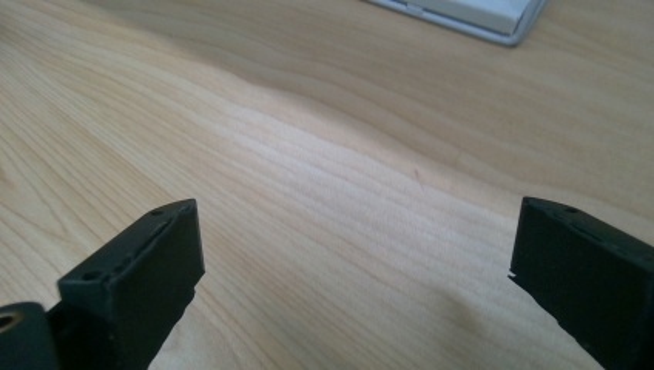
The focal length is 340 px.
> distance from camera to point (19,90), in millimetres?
180
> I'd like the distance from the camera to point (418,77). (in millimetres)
169
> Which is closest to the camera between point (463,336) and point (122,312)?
point (122,312)
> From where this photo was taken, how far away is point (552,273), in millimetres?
73
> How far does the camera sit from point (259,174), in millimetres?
144
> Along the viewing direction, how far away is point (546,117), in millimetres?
152
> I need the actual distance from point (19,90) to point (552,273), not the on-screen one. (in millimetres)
251
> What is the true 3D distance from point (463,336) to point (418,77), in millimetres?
120
